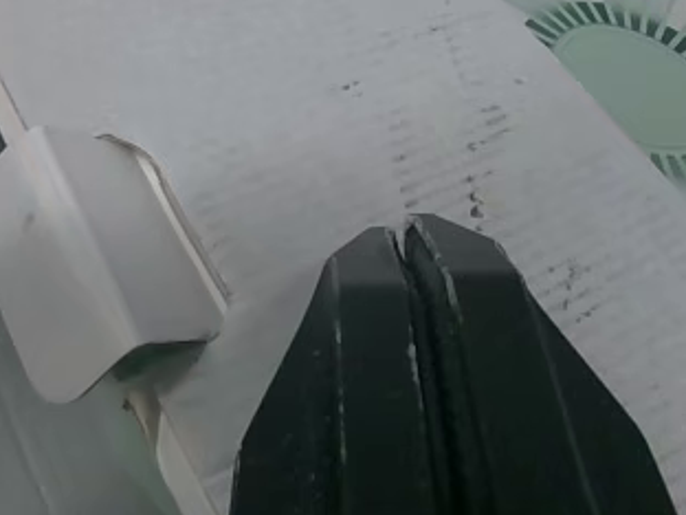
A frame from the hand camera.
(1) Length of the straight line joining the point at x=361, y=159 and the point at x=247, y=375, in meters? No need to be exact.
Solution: About 0.03 meters
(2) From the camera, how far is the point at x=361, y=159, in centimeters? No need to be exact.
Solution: About 11 centimeters
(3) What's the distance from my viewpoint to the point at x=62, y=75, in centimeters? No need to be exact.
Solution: About 11 centimeters
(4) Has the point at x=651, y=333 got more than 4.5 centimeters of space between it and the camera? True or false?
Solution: True
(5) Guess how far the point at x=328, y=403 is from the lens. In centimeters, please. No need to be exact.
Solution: About 7 centimeters
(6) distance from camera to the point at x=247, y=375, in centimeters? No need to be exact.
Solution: About 9 centimeters
